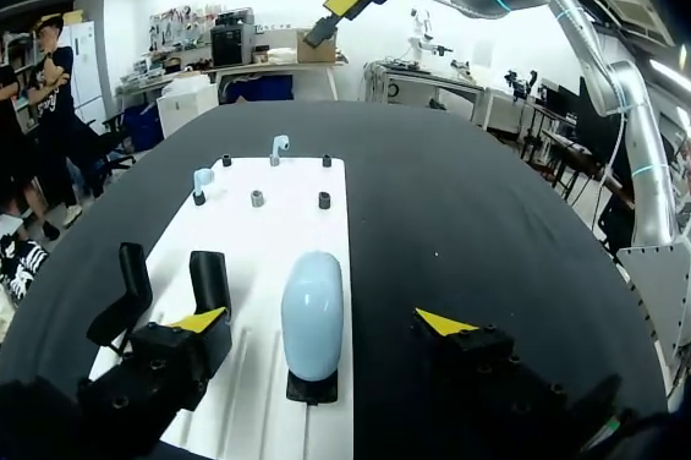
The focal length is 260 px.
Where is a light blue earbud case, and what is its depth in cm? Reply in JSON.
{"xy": [312, 315], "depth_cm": 8.8}
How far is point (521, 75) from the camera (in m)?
1.983
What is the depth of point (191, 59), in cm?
250.2
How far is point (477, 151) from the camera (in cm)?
39.0
